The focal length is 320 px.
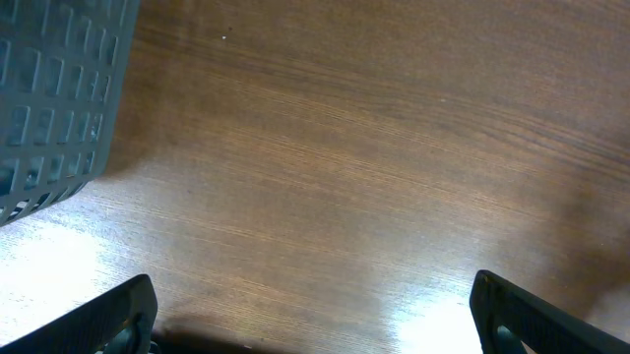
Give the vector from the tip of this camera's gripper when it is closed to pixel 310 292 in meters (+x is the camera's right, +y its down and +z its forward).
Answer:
(-0.006, 0.100, 0.278)

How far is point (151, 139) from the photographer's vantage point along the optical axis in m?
0.351

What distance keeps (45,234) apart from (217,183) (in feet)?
0.671

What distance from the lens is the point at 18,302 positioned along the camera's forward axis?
36.6 centimetres

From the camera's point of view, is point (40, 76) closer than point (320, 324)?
Yes

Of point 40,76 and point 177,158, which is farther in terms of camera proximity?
point 177,158

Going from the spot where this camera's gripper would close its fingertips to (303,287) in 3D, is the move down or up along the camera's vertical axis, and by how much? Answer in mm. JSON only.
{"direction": "down", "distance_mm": 94}

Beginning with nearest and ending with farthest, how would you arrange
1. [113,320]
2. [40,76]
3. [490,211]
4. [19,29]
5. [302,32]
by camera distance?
[113,320]
[19,29]
[40,76]
[302,32]
[490,211]

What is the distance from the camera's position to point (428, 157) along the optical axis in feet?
1.182

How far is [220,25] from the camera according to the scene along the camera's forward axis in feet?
1.116

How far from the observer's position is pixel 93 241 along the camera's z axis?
1.184 ft

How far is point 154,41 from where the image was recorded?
0.340 meters

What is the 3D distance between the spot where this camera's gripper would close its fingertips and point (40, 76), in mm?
253

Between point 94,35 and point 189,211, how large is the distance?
189 mm

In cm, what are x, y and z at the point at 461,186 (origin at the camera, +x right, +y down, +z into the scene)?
(16.5, 1.0, 36.5)

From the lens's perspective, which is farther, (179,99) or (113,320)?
(179,99)

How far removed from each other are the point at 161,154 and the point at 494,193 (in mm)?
379

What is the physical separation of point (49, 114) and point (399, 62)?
1.059 ft

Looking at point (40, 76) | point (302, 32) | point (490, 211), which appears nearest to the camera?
point (40, 76)

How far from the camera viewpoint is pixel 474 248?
37.3cm

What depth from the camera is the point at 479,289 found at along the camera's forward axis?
9.1cm

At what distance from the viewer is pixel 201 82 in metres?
0.346

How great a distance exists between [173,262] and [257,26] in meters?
0.280

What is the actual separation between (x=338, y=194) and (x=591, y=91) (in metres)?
0.309

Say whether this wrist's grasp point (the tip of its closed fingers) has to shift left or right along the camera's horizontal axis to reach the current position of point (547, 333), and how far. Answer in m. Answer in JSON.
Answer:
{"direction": "right", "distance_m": 0.049}

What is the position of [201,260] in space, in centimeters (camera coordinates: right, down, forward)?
(-13.2, 9.4, 36.6)

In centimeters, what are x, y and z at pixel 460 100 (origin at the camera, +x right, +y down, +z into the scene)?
(16.0, -8.6, 35.5)
